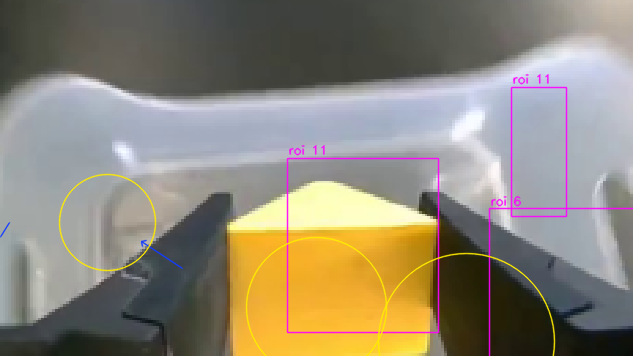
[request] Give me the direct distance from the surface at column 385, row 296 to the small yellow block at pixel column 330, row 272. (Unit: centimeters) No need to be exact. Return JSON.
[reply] {"estimate_cm": 1}
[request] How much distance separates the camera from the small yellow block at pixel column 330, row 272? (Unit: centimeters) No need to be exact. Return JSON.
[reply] {"estimate_cm": 9}
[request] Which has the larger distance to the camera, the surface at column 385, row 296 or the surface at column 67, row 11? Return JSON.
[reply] {"estimate": "surface at column 67, row 11"}
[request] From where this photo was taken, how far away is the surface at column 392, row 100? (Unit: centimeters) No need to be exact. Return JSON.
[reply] {"estimate_cm": 21}
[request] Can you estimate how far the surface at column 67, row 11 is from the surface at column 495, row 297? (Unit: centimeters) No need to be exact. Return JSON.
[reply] {"estimate_cm": 24}
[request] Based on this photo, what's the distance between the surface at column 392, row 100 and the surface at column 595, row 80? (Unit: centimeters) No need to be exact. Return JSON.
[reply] {"estimate_cm": 7}
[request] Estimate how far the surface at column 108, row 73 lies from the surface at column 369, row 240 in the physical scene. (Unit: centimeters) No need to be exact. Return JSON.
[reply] {"estimate_cm": 19}
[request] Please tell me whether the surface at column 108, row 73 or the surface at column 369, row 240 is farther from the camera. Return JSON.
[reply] {"estimate": "surface at column 108, row 73"}
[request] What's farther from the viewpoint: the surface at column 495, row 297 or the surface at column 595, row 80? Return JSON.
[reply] {"estimate": "surface at column 595, row 80"}
